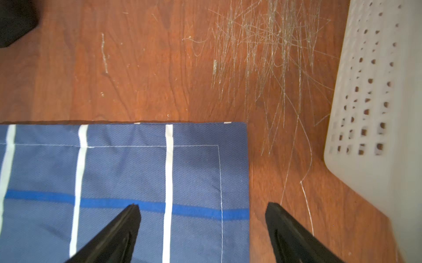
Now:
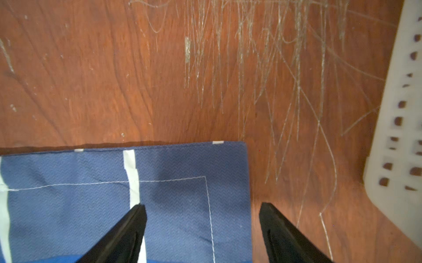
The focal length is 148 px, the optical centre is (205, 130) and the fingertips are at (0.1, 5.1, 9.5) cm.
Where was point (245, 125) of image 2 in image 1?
[248, 114]
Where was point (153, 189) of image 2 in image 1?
[183, 151]
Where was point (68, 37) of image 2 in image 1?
[144, 55]
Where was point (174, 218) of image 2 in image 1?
[195, 171]
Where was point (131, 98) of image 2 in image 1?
[176, 93]
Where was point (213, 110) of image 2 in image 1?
[228, 104]
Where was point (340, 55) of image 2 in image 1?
[311, 75]
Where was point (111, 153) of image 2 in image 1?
[158, 126]
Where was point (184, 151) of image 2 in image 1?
[205, 127]
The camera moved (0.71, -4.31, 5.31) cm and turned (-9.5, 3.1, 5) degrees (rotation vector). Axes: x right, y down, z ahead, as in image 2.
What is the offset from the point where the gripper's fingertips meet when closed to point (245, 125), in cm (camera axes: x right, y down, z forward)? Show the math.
Same point in image 1: (248, 114)
Lens distortion: small
With the camera's turn undone = (248, 114) rotated by (9.5, -3.1, -5) degrees = (238, 85)
Disparity in y = 85 - 125 = -40 px
Pixels from centre = 85 - 130 = -45 px
Depth = (focal length * move down - pixels from centre * move ahead) / disparity = (148 * (-4.31) - (-45) * 5.31) / (-40) = (-637.88 - (-238.95)) / (-40) = -398.93 / (-40) = 10.0 cm
Right of the camera = (x - centre x) * depth / focal length = (245 - 205) * 10.0 / 148 = 2.7 cm
Down from the camera = (y - centre y) * depth / focal length = (125 - 130) * 10.0 / 148 = -0.3 cm
Offset = (right, down, depth) - fingertips = (2.7, -0.3, 10.0) - (0.1, 5.1, 9.5) = (2.6, -5.4, 0.5) cm
Between the fingers? no
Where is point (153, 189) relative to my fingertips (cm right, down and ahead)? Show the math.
Same point in image 1: (183, 151)
Lens distortion: small
With the camera's turn undone = (183, 151) rotated by (9.5, -3.1, -5) degrees = (176, 129)
Disparity in y = 129 - 189 = -60 px
Pixels from centre = 129 - 130 = -1 px
Depth = (focal length * move down - pixels from centre * move ahead) / disparity = (148 * (-4.31) - (-1) * 5.31) / (-60) = (-637.88 - (-5.31)) / (-60) = -632.57 / (-60) = 10.5 cm
Right of the camera ≈ -3.7 cm
Down from the camera ≈ 4.0 cm
Offset = (right, down, depth) - fingertips = (-3.7, 4.0, 10.5) - (0.1, 5.1, 9.5) = (-3.8, -1.1, 1.0) cm
Between the fingers? maybe
